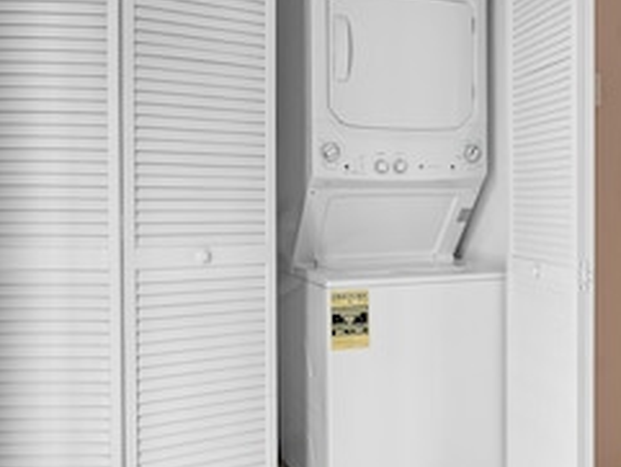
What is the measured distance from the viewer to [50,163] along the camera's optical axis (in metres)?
1.96

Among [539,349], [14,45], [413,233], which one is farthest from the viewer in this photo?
[413,233]

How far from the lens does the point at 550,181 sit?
7.14 ft

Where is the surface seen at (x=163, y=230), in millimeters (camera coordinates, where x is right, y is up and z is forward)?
(-441, 12, 2055)

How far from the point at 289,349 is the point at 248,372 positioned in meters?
0.60

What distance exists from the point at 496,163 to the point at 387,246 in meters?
0.55

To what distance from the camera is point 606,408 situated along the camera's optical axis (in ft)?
8.47

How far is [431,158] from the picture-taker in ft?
8.28

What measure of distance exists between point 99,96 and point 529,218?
1.47 meters

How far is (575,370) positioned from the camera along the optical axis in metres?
2.06

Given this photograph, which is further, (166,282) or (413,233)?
(413,233)

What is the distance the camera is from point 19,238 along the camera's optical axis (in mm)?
1968

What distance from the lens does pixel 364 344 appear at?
2.40 m

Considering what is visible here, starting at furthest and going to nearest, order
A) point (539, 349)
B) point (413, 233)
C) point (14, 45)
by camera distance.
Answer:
1. point (413, 233)
2. point (539, 349)
3. point (14, 45)

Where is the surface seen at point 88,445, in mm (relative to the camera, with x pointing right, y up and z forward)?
(-641, -612, 2008)

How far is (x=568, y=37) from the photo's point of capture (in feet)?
6.65

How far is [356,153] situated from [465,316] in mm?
725

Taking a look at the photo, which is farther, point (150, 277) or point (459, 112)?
point (459, 112)

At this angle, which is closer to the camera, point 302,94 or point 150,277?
point 150,277

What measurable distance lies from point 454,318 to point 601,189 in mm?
751

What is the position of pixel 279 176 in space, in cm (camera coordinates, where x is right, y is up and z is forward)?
(-12, 25, 287)

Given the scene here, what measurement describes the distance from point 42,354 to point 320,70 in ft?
4.32

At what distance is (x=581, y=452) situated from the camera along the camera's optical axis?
2.06 m
